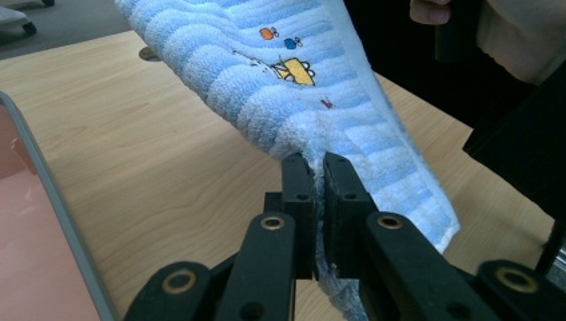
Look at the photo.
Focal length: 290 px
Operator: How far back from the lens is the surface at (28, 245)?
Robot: roughly 22.8 centimetres
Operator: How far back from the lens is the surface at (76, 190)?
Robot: roughly 26.7 centimetres
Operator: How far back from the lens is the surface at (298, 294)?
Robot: roughly 22.5 centimetres
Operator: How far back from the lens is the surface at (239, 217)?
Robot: roughly 26.6 centimetres
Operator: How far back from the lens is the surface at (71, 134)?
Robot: roughly 31.0 centimetres
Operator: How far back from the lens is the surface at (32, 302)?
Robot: roughly 20.3 centimetres
